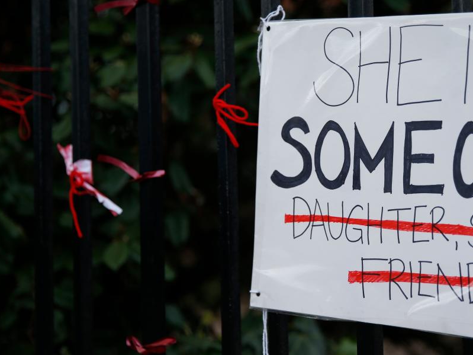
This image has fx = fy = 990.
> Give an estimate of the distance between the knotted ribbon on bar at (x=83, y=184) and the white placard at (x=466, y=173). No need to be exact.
That's roughly 0.46 m.
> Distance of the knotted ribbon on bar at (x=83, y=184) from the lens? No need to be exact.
The knotted ribbon on bar at (x=83, y=184) sits about 1.13 m away.
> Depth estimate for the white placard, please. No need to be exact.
That's 0.93 m.
